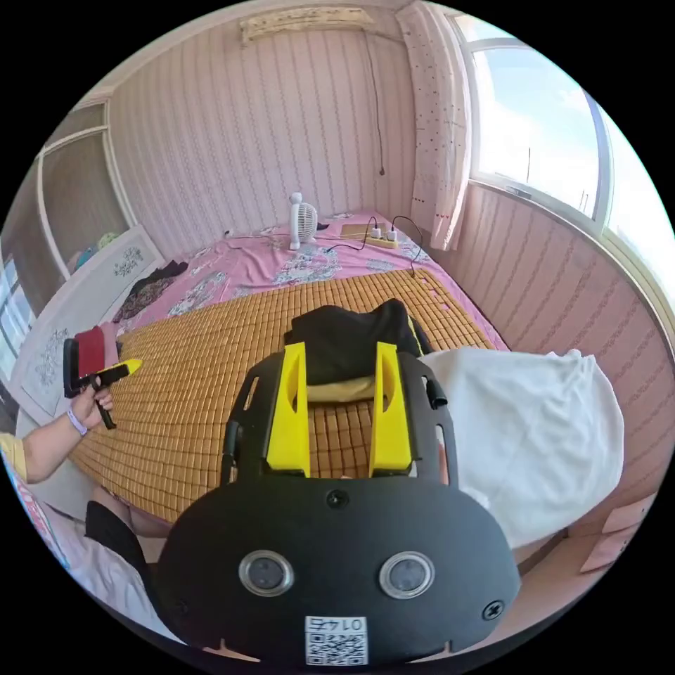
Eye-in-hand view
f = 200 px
* **3D dist the spot at pixel (178, 225) to the spot at pixel (401, 176) (cm):** 200.7
* **the spot at pixel (349, 375) distance to camera (cm):** 39.2
* **the spot at pixel (401, 176) depth value (cm):** 126.6
* **d(the spot at pixel (361, 354), the spot at pixel (349, 375)) (cm):** 4.9
